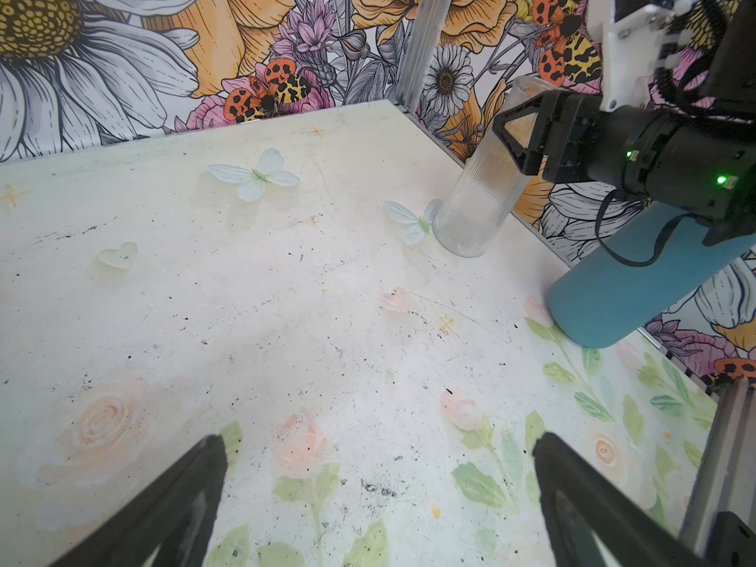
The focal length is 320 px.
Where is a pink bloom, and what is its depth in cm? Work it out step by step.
Location: (460, 410)
Edges: (440, 397), (478, 422)
Size in the image = sqrt((478 - 440)^2 + (422 - 397)^2) = 45 px
Physical size: about 4.4 cm
Distance from the camera = focal length * physical size / size in the image = 320 * 4.4 / 45 = 31.3 cm
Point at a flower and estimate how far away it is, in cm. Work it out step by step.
Location: (303, 442)
Edges: (278, 443), (326, 445)
Size in the image = sqrt((326 - 278)^2 + (445 - 443)^2) = 48 px
Physical size: about 4.1 cm
Distance from the camera = focal length * physical size / size in the image = 320 * 4.1 / 48 = 27.3 cm
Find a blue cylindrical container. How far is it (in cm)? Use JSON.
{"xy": [605, 298], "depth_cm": 36.5}
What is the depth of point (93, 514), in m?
0.220
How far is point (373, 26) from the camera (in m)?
0.563
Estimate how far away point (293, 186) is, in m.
0.449
